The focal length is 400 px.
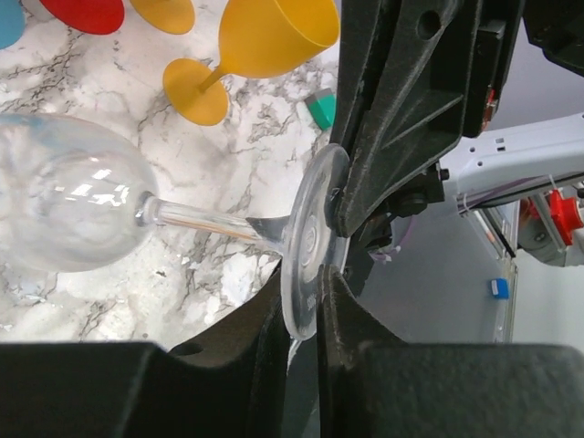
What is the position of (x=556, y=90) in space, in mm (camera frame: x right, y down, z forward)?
(433, -211, 611)

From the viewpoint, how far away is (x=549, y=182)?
0.683 meters

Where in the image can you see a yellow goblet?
(276,32)

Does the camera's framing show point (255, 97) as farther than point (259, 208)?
Yes

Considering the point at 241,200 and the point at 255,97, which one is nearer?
the point at 241,200

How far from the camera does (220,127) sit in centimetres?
44.0

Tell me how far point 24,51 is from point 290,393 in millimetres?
355

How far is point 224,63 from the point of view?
0.364 meters

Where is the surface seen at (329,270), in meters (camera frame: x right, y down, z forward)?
(0.013, 0.017, 0.132)

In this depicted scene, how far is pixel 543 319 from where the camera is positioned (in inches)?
83.88

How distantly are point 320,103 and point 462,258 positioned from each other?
44.3cm

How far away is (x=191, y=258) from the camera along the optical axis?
1.242ft

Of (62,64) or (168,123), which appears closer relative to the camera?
(62,64)

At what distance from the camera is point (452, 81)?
162 mm

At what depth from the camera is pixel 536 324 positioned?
2137 millimetres

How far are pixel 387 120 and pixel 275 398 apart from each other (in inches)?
4.24

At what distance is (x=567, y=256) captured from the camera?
1.379m

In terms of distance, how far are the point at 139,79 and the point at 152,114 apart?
0.035 meters
